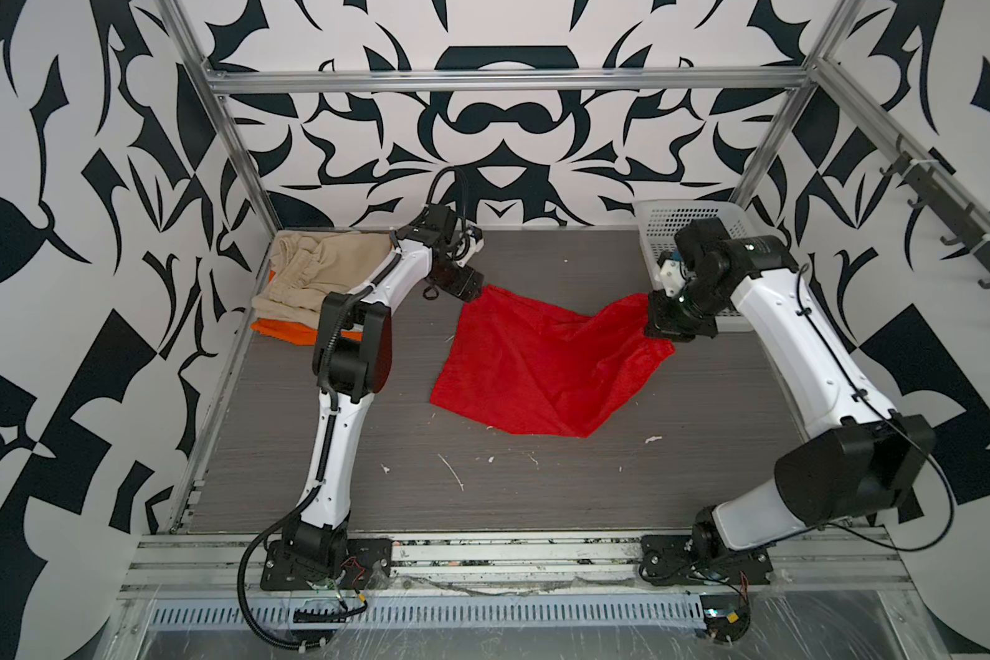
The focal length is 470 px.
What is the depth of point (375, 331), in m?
0.662
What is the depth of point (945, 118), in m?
0.712
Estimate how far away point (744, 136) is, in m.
1.077
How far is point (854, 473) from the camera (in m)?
0.426
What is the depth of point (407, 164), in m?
1.134
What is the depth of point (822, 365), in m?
0.464
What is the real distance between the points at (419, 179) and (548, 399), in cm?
61.4
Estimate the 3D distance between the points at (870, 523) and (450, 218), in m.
0.919
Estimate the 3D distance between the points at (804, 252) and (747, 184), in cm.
25.5
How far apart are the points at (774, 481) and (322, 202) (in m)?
1.092
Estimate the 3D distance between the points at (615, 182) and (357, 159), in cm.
64.0
